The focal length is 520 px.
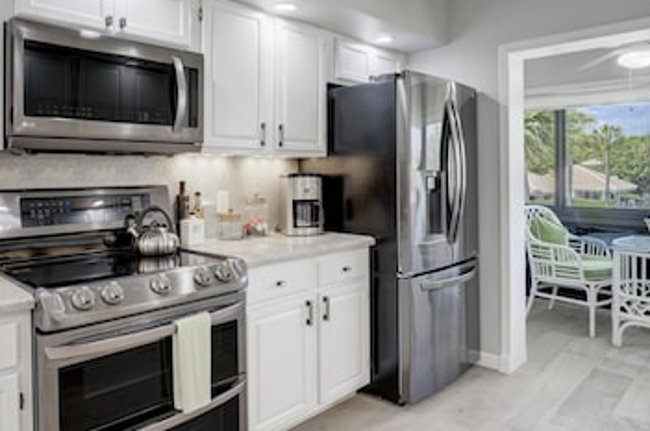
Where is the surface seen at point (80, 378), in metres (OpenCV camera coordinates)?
(-0.81, 0.53, 1.72)

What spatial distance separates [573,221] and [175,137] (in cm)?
494

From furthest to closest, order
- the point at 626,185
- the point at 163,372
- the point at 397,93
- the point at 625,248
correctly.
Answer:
the point at 626,185 → the point at 625,248 → the point at 397,93 → the point at 163,372

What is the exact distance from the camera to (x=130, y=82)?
7.02 ft

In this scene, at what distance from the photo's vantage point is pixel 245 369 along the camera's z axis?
2298 millimetres

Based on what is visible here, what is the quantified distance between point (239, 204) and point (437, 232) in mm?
1189

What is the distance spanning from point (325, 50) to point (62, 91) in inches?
65.4

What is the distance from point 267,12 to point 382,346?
201 cm

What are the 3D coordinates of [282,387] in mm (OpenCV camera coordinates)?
(-214, 819, 2576)

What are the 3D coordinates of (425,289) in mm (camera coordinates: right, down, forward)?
(561, 411, 3064)

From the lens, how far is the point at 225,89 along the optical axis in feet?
8.44

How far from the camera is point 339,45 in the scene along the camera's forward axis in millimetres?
3249

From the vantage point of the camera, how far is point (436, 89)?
10.1ft

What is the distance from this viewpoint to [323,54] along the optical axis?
312 cm

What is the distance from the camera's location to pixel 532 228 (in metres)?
4.97

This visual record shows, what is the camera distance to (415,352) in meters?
3.05

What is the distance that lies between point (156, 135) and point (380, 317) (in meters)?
1.65

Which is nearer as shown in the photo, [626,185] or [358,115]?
[358,115]

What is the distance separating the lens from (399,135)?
2882 millimetres

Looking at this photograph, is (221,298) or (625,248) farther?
(625,248)

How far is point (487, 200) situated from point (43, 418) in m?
2.87

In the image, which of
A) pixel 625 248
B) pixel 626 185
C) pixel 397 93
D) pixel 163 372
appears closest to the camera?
pixel 163 372

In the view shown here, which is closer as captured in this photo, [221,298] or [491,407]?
[221,298]
